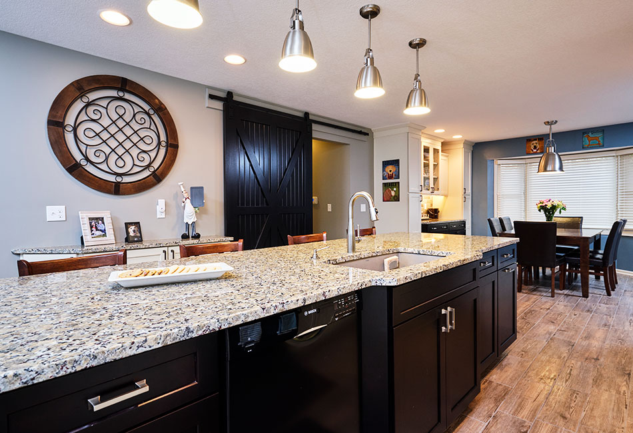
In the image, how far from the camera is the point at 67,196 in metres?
2.67

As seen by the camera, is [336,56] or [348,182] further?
[348,182]

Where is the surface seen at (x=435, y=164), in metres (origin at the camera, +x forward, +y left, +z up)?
(6.23, -2.27, 1.00)

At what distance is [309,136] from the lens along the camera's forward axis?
178 inches

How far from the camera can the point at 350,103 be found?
4.12 meters

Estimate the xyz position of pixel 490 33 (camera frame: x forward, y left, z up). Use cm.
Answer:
(242, -129, 136)

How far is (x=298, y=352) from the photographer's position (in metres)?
1.04

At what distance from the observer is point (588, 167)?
19.2 feet

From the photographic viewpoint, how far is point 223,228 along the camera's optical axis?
3654 mm

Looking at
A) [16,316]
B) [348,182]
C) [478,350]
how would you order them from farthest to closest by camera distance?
[348,182]
[478,350]
[16,316]

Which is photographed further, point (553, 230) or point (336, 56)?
point (553, 230)

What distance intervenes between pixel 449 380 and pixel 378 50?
2420 mm

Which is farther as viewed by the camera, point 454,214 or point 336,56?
point 454,214

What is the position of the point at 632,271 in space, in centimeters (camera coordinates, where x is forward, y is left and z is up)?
(534, -516, -90)

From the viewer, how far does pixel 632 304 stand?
3.82m

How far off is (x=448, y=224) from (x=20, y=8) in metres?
5.97

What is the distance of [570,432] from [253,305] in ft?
6.40

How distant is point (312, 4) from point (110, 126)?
6.63ft

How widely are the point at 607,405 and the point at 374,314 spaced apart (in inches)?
71.4

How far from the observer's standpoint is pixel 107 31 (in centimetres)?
237

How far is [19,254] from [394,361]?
8.97 feet

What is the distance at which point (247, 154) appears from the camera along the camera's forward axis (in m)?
3.83

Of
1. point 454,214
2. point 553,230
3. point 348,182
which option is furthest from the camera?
point 454,214
